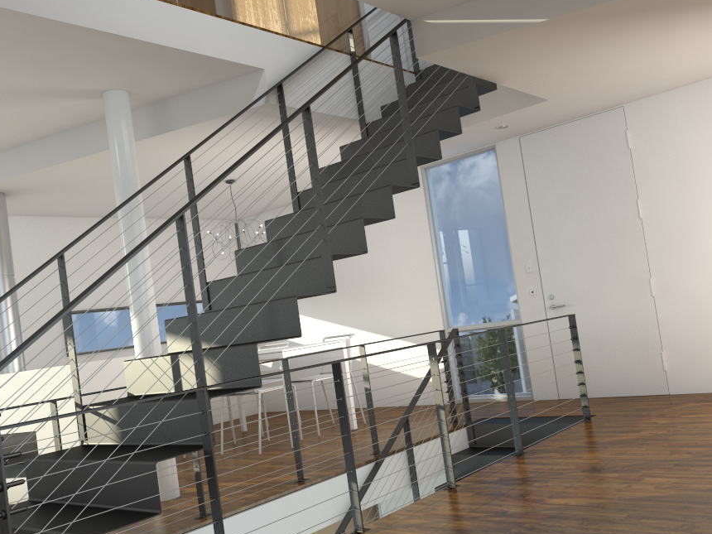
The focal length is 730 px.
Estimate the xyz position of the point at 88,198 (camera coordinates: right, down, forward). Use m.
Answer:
(-2.24, -0.57, 6.23)

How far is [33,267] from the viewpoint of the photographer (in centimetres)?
659

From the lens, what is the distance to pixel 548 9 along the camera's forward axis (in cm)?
362

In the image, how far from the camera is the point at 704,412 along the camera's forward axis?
446cm

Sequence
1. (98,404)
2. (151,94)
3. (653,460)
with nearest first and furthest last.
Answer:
(98,404) < (653,460) < (151,94)

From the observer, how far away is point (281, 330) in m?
3.05

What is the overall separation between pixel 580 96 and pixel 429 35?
5.62 ft

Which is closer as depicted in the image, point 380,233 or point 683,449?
point 683,449

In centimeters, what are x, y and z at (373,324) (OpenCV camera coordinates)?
(18, 56, 718)

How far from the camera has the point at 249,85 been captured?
4.41 meters

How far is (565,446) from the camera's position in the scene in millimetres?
4062

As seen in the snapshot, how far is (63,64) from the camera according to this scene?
154 inches

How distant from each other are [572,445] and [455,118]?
6.43 ft

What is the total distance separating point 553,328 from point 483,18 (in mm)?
2962

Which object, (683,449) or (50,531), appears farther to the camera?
(683,449)

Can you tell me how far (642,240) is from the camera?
17.9 ft

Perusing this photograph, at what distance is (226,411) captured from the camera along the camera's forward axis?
25.9 ft

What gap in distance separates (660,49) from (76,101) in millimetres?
3491

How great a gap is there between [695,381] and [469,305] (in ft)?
6.59

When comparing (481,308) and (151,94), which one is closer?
(151,94)

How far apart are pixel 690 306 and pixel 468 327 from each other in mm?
1917

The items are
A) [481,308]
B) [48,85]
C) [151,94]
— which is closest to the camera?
[48,85]

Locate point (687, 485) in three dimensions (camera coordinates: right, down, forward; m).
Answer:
(1.36, 0.90, 2.96)
